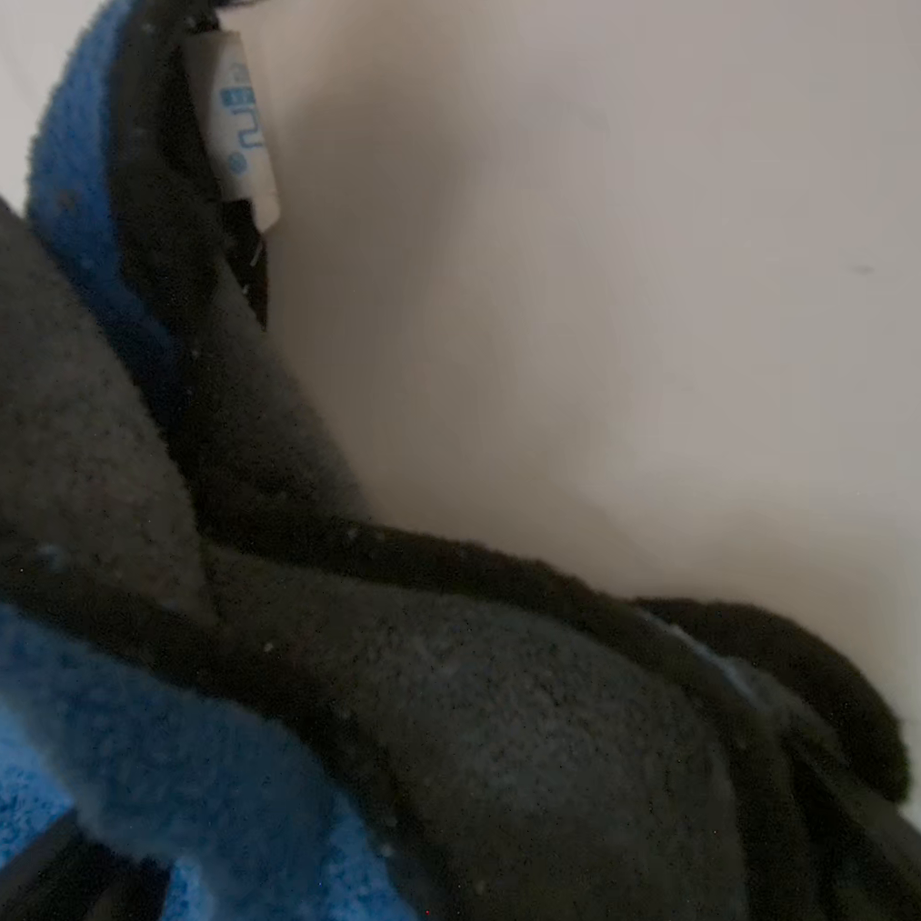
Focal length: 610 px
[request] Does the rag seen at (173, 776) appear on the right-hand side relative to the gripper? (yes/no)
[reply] No
